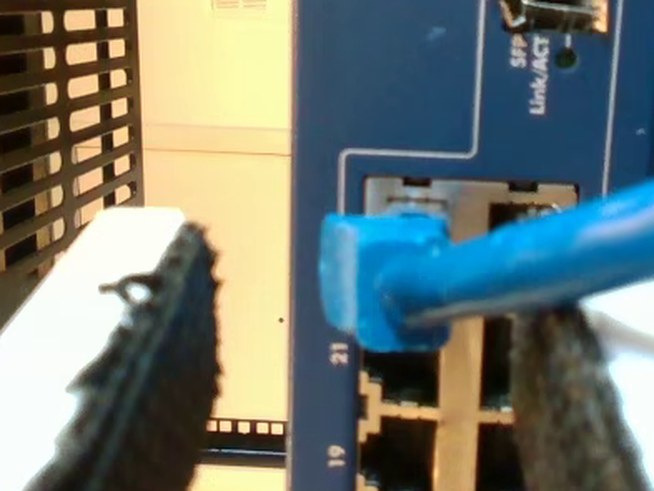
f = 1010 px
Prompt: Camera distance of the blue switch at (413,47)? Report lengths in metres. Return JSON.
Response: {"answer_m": 0.117}

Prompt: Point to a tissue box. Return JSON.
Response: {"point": null}

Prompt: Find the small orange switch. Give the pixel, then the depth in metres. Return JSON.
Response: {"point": null, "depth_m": null}

